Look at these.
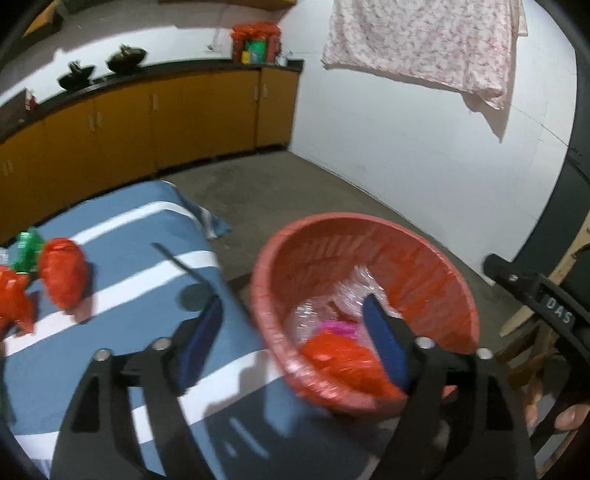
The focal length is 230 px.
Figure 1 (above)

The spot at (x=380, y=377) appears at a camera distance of 0.223 meters.
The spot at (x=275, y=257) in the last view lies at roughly 0.244 meters from the camera.
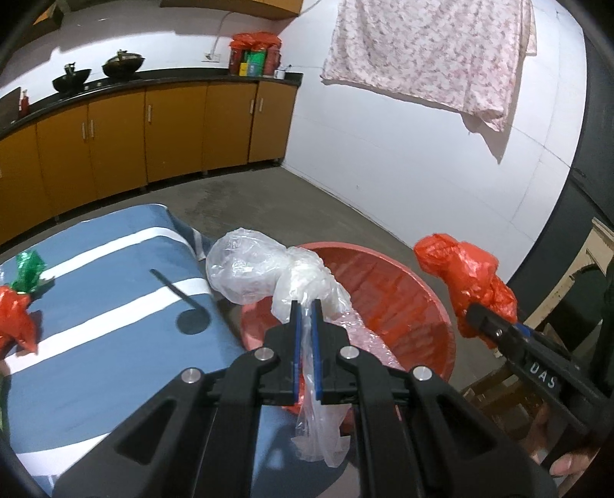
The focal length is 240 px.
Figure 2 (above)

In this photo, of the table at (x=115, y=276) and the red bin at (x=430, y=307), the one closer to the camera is the table.
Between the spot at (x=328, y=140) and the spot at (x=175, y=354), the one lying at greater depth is the spot at (x=328, y=140).
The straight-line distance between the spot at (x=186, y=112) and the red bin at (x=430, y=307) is 1.572 meters.
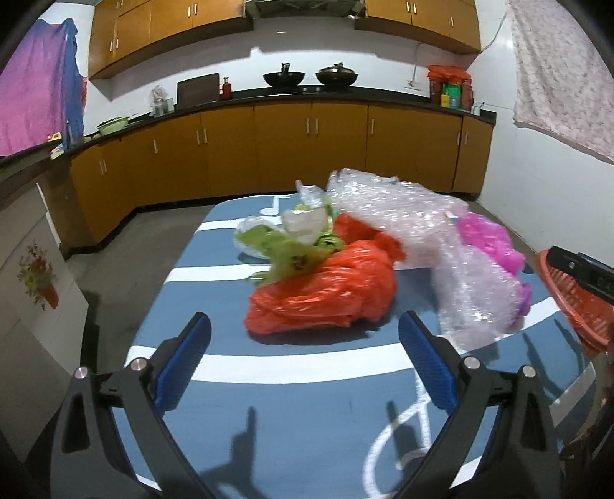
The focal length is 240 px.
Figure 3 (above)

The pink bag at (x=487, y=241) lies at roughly 0.194 meters from the camera.
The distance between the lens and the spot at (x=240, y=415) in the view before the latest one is 0.048 meters.
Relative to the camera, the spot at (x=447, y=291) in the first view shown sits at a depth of 0.264 meters.
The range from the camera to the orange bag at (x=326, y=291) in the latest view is 0.182 meters.
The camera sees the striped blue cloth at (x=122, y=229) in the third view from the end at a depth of 0.235 meters.
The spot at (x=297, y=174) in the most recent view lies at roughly 1.583 meters from the camera.
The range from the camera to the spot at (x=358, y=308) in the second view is 0.415 meters.
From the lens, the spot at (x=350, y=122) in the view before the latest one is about 1.354 meters away.
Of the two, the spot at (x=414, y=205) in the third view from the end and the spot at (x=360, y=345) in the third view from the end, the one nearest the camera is the spot at (x=360, y=345) in the third view from the end.
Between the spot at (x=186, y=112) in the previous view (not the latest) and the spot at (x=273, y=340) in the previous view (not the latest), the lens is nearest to the spot at (x=273, y=340) in the previous view (not the latest).
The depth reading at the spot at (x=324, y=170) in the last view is 1.570 meters.
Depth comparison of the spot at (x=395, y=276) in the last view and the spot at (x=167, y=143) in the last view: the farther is the spot at (x=167, y=143) in the last view.
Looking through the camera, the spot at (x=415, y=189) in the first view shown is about 1.184 meters away.
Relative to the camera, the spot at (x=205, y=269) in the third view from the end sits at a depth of 0.210 meters.
